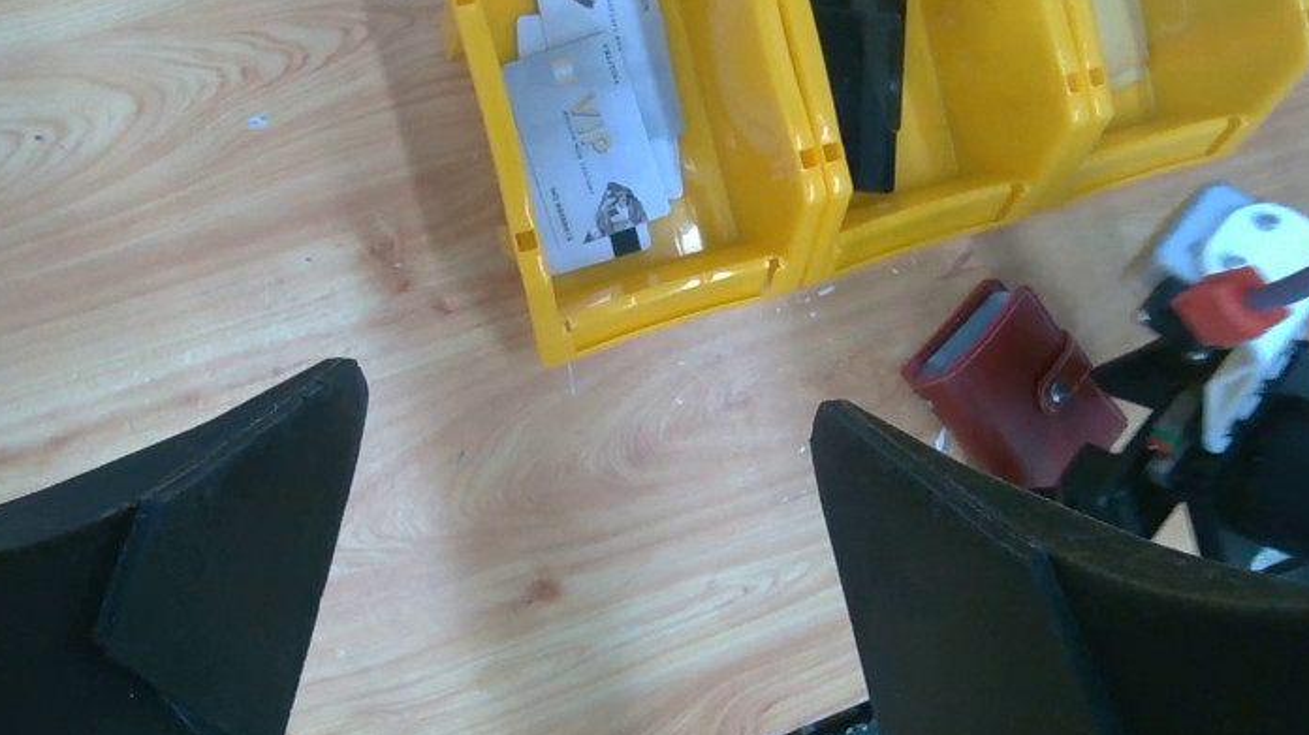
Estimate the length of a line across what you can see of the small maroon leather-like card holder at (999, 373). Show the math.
True size ≈ 7.4 cm
Edges: (956, 438), (1074, 342)
Size in pixels = sqrt((1074 - 956)^2 + (438 - 342)^2) = 152 px
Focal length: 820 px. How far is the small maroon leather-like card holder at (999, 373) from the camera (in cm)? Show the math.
Distance = focal length * true size / size in pixels = 820 * 7.4 / 152 = 39.9 cm
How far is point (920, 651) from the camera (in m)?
0.102
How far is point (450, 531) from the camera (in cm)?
37.0
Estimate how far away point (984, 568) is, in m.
0.086
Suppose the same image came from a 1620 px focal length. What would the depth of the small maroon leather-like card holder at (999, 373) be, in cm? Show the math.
Distance = focal length * true size / size in pixels = 1620 * 7.4 / 152 = 78.9 cm
